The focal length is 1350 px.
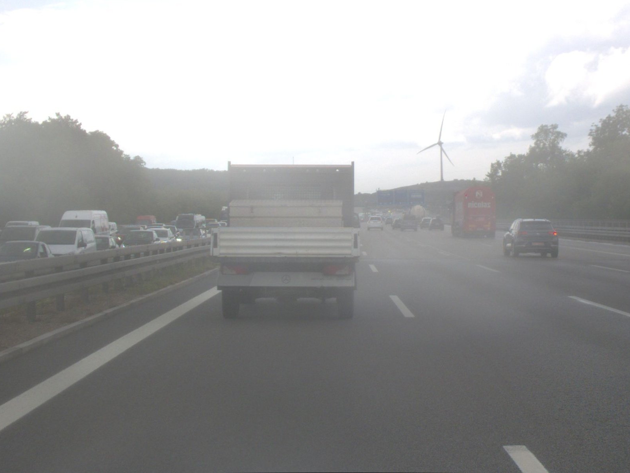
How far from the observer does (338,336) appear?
17302 millimetres

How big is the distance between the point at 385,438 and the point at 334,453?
2.25ft

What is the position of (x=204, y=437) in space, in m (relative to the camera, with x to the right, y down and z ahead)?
(-0.76, 1.36, 9.25)

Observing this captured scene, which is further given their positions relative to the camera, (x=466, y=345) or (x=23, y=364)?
(x=466, y=345)

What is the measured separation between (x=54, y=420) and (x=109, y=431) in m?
0.83

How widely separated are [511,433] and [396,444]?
955mm

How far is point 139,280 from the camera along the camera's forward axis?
90.7 ft

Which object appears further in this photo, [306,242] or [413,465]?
[306,242]

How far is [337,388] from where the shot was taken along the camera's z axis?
11947 mm

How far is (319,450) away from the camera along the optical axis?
871 cm

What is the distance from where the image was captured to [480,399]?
440 inches

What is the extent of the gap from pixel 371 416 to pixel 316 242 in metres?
7.03

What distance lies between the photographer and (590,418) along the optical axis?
10135 mm

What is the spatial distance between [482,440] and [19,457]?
10.0ft

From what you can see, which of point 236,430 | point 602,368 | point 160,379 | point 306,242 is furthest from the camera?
point 306,242

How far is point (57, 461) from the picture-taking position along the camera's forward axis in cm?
836

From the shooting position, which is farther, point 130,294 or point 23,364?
point 130,294

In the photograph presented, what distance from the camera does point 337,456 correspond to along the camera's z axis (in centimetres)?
854

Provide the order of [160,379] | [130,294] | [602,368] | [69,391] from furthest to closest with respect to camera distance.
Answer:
[130,294] → [602,368] → [160,379] → [69,391]

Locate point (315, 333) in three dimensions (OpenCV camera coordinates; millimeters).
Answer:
(15, 1266, 17743)

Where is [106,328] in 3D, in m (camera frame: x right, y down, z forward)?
(-2.83, 1.24, 18.37)

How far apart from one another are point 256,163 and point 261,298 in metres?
2.58

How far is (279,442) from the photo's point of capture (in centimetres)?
907
